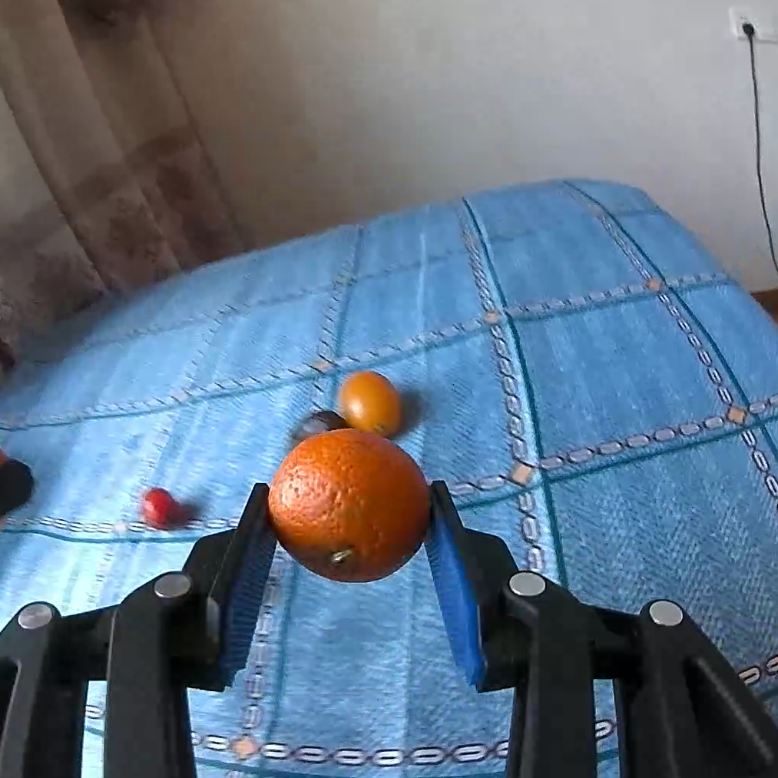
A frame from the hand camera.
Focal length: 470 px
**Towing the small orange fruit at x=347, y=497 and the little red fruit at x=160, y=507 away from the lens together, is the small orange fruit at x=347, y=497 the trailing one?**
yes

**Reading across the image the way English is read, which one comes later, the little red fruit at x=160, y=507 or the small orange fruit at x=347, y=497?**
the small orange fruit

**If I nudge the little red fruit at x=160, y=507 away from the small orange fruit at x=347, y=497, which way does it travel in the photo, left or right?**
left

